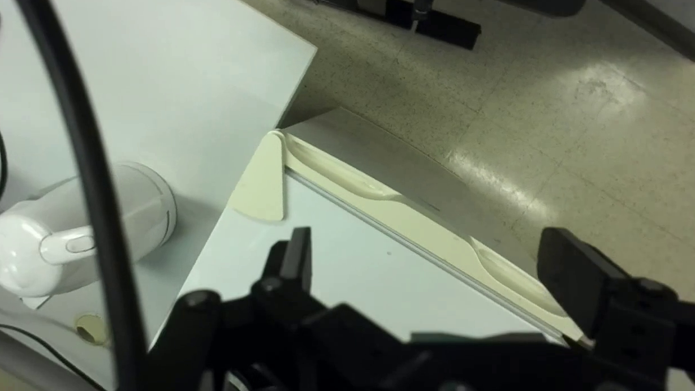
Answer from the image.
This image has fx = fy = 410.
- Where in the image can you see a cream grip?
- (432,233)
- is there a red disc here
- nope
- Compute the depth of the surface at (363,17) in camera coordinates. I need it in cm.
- 146.3 cm
